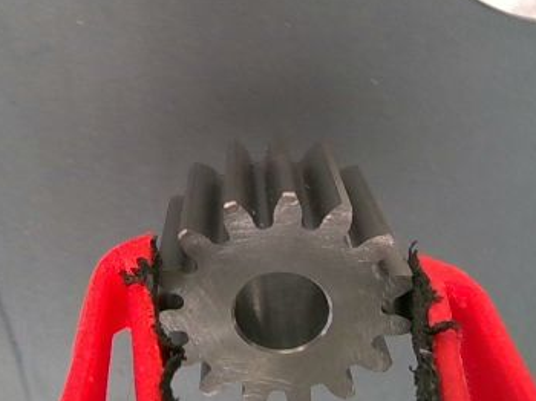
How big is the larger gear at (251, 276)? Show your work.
Actual size ~ 3.6 cm
Edges: (162, 275), (410, 279)
Size in the image = sqrt((410 - 162)**2 + (279 - 275)**2) = 248 px
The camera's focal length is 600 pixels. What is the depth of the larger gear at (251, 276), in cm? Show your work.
Depth = focal length * actual size / size in the image = 600 * 3.6 / 248 = 8.7 cm
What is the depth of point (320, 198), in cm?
8.9
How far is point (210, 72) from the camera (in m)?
0.220
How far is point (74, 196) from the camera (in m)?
0.237
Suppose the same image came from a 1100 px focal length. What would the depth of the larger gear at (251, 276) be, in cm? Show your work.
Depth = focal length * actual size / size in the image = 1100 * 3.6 / 248 = 16.0 cm
